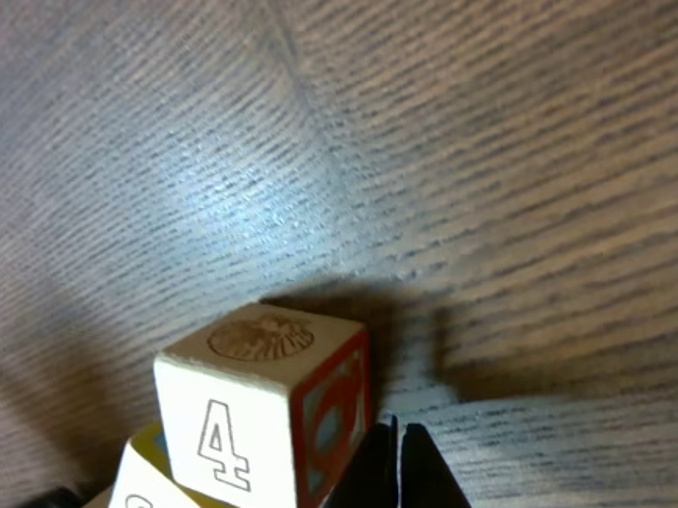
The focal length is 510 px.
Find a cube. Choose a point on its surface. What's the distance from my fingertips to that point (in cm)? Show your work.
Where the fingertips would meet: pixel (397, 447), depth ~ 9.5 cm
Cube: pixel (263, 377), depth ~ 8.5 cm
Forward = object depth - fingertip depth = 8.5 - 9.5 = -1.0 cm
Right of the fingertips ~ -2.2 cm
Down from the fingertips ~ -1.5 cm
Straight-line distance = sqrt(forward**2 + right**2 + down**2) = sqrt((-1.0)**2 + (-2.2)**2 + (-1.5)**2) = 2.8 cm
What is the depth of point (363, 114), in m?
0.10
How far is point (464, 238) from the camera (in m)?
0.09
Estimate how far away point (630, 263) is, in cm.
8.3
